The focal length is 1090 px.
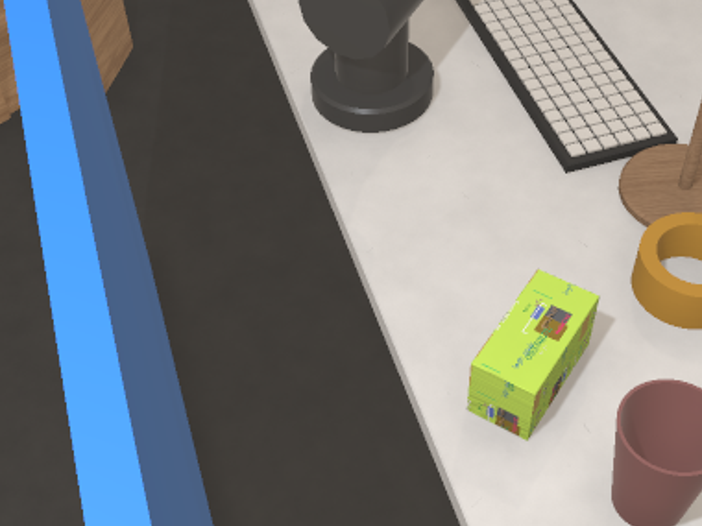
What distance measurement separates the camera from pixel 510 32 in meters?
1.31

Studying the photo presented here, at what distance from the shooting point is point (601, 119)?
1211 millimetres

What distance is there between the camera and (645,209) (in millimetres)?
1120

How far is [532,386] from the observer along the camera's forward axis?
0.91 m

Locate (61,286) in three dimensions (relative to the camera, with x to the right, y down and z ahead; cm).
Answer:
(-10.8, 0.9, 40.2)

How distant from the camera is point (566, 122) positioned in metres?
1.21

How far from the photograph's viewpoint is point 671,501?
2.775 feet

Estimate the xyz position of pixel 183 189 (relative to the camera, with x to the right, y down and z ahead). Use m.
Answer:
(-0.322, -0.142, 2.086)

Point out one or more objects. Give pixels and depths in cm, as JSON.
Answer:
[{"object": "cup", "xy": [669, 442], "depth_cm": 90.5}, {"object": "keyboard", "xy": [549, 52], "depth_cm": 128.5}, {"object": "box", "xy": [531, 353], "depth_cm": 93.3}]

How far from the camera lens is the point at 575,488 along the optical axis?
929 mm

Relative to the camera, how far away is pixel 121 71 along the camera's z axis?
2.33m
